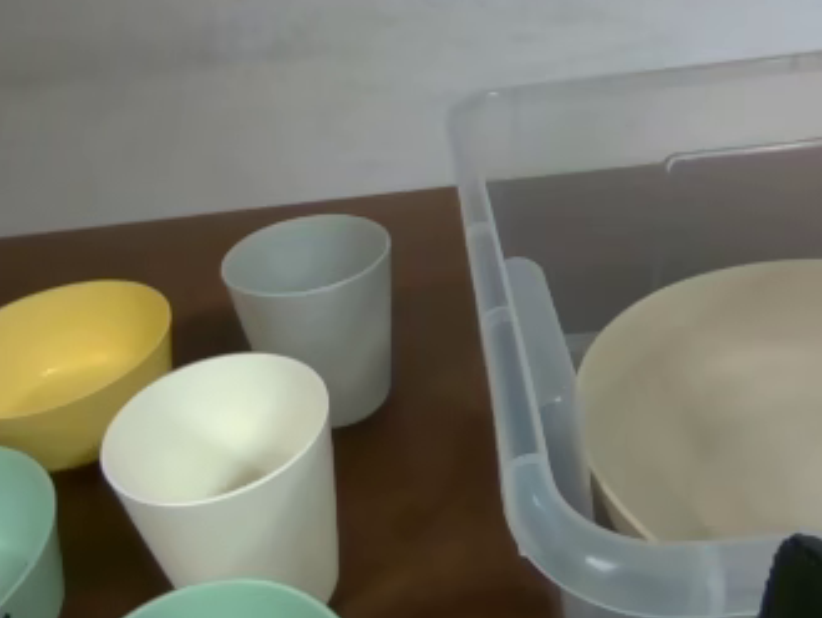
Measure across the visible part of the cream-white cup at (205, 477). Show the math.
Actual size ≈ 7.2 cm
Opposite edges: (105, 477), (332, 477)
Apparent size = 332 - 105 = 227 px
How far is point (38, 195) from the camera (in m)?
0.631
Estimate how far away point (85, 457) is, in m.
0.378
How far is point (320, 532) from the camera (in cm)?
26.9
